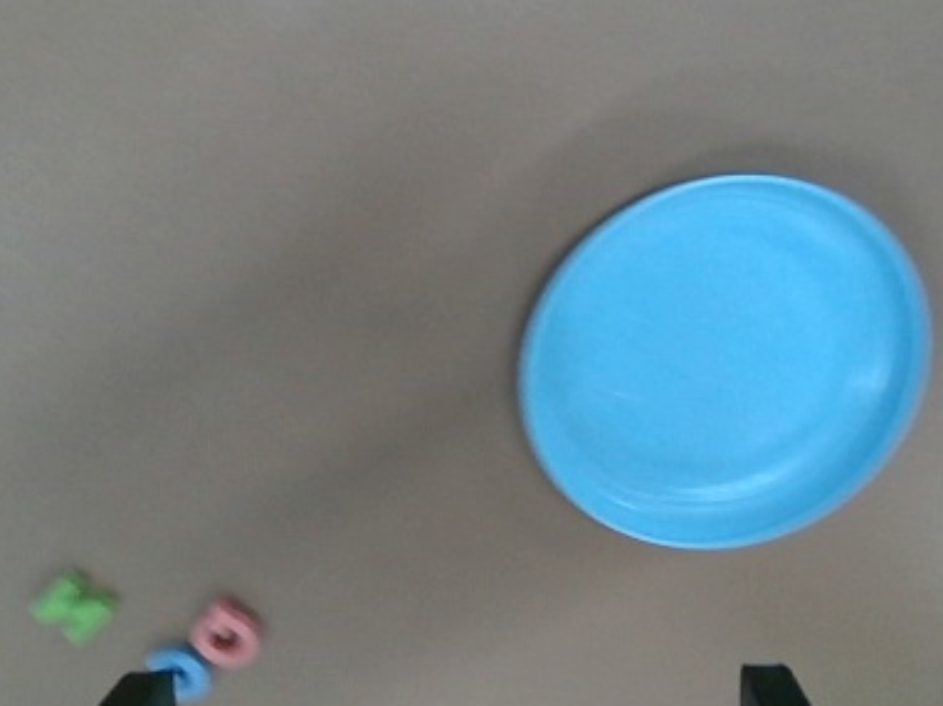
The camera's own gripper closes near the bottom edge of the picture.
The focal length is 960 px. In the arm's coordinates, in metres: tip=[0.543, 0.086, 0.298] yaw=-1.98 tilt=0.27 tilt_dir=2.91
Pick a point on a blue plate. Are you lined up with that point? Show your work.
Blue plate: pixel (726, 361)
Where the gripper would land: (458, 225)
Gap right in the image ≈ 0.132 m
Gap up in the image ≈ -0.073 m
Image right, in the arm's axes = (cos(yaw), sin(yaw)) = (cos(-1.98), sin(-1.98)) = (-0.398, -0.917)
Image up, in the arm's axes = (-sin(yaw), cos(yaw)) = (0.917, -0.398)
Move = gap right × image right + gap up × image up = 0.132 × (-0.398, -0.917) + (-0.073) × (0.917, -0.398) = (-0.119, -0.092) m
Target = tip + move = (0.543, 0.086) + (-0.119, -0.092) = (0.424, -0.006) m
Distance to move = √((-0.119)² + (-0.092)²) = 0.150 m
Lined up (within 0.02 m)? 0.150 ≥ 0.02, so no
